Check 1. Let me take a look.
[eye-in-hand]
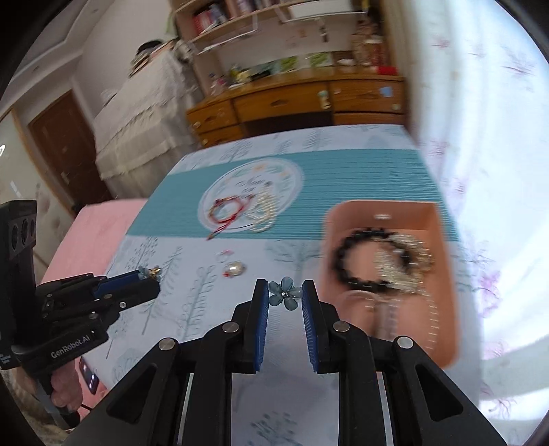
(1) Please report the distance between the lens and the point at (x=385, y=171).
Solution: 12.4 inches
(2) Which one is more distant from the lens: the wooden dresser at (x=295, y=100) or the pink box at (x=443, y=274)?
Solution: the wooden dresser
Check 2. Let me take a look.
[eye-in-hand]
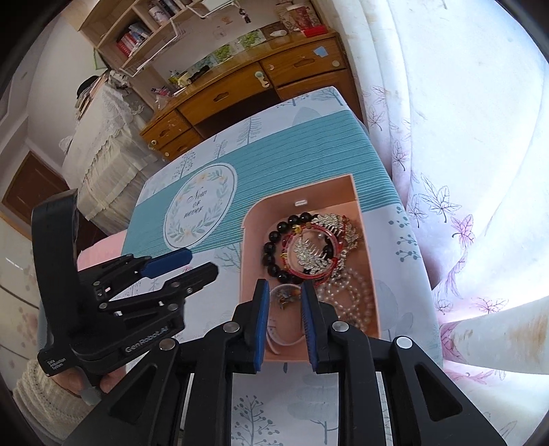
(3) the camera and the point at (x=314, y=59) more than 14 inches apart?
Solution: yes
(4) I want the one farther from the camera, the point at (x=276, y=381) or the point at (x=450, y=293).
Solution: the point at (x=450, y=293)
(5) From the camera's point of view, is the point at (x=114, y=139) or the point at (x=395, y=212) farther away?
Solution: the point at (x=114, y=139)
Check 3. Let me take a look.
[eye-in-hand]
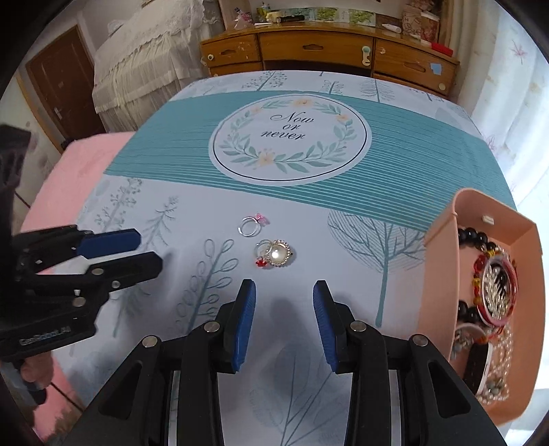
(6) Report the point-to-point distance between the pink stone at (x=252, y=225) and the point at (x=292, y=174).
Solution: 2.5 inches
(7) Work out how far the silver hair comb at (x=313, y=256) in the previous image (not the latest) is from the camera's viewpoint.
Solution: 8.6 inches
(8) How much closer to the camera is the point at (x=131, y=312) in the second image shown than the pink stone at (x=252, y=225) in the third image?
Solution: 2.5 inches
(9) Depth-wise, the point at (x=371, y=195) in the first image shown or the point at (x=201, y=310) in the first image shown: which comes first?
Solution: the point at (x=201, y=310) in the first image shown
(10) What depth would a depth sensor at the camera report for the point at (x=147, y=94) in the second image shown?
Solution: 37.4 inches
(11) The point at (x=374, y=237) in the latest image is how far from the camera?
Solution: 6.1 inches
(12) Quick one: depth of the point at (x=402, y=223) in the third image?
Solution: 6.2 inches
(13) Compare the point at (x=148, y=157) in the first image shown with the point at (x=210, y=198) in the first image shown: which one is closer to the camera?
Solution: the point at (x=210, y=198) in the first image shown
